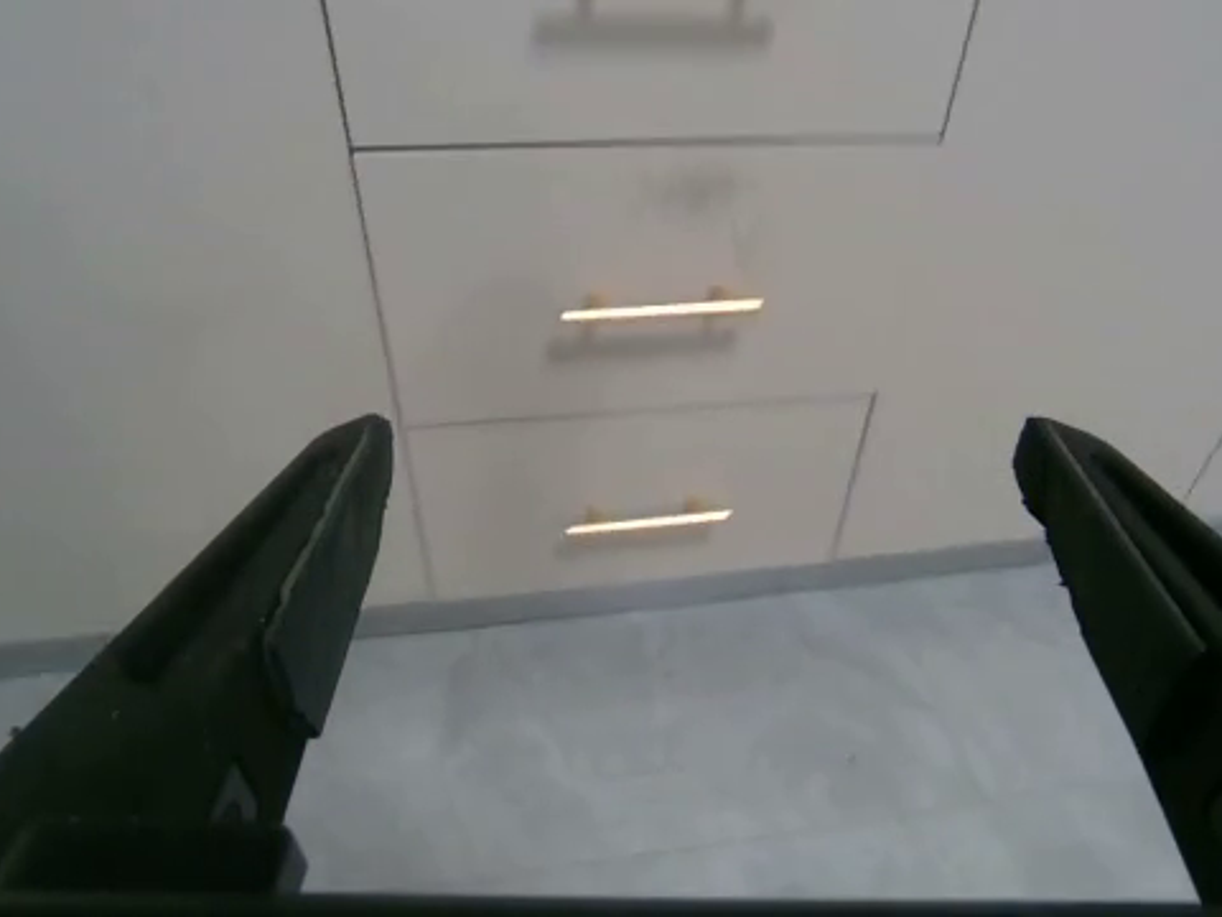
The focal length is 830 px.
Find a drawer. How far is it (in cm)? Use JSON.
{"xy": [467, 72], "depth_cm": 51.5}
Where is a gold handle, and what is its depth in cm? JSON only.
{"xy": [698, 513], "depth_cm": 80.8}
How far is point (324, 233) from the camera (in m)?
0.556
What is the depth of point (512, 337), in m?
0.647
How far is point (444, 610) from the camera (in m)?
0.879
